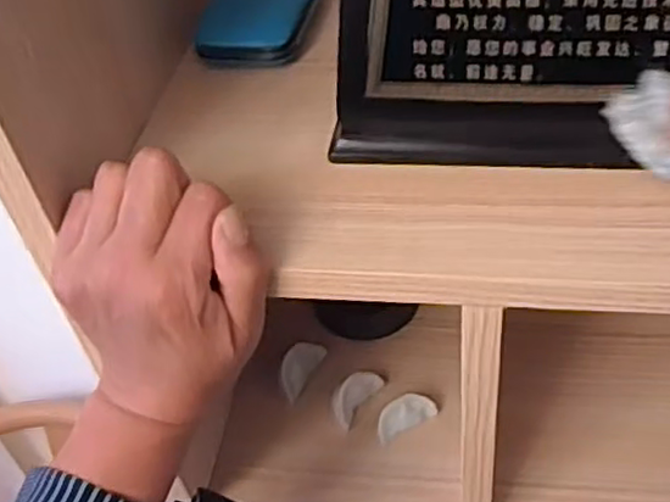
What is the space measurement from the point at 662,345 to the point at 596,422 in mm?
83

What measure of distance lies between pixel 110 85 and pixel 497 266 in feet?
0.711

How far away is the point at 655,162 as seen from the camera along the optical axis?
355mm

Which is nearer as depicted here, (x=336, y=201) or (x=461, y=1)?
(x=461, y=1)

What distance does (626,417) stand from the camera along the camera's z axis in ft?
1.784

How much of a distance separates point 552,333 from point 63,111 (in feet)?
1.285

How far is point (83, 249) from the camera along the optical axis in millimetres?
346

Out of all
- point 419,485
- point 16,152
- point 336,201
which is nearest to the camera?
point 16,152

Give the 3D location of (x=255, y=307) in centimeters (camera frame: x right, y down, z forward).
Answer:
(-3.5, 2.6, 35.1)

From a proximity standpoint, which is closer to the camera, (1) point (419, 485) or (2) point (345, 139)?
(2) point (345, 139)

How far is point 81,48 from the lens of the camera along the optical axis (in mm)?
387

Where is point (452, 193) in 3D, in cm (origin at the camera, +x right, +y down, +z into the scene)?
(5.8, -2.7, 38.5)

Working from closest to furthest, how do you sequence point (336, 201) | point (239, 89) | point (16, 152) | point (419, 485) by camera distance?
point (16, 152), point (336, 201), point (239, 89), point (419, 485)

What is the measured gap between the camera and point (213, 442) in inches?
22.21

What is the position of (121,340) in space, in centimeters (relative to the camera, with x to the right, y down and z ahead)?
(-9.5, 4.1, 35.4)

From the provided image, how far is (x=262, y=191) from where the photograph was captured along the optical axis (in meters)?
0.391

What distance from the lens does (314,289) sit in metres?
0.352

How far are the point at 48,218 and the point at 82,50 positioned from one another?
0.086 meters

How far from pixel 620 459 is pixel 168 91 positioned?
37.9cm

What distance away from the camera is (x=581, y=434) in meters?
0.542

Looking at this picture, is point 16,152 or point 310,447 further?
point 310,447

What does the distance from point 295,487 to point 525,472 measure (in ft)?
0.526

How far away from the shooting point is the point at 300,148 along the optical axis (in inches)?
16.47
